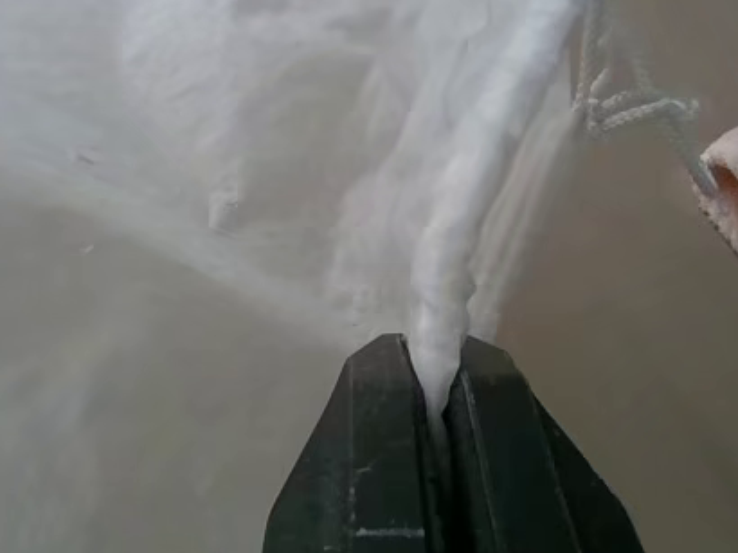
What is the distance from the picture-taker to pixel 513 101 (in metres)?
0.097

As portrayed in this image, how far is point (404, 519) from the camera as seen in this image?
0.060 meters

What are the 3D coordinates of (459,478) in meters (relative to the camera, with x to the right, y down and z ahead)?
(0.009, 0.019, 0.066)

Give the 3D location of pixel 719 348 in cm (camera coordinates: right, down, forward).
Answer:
(11.7, 2.4, 23.6)

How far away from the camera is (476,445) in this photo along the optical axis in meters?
0.067

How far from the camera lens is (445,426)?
74 millimetres

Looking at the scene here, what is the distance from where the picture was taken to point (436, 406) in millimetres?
75

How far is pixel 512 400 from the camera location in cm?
7.2

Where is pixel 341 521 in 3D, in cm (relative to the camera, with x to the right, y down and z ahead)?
(-0.2, 2.2, 6.1)

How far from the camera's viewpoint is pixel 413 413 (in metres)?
0.071

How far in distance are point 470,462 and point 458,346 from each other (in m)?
0.017

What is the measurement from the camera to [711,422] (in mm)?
218

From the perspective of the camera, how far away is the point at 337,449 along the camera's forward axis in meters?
0.068
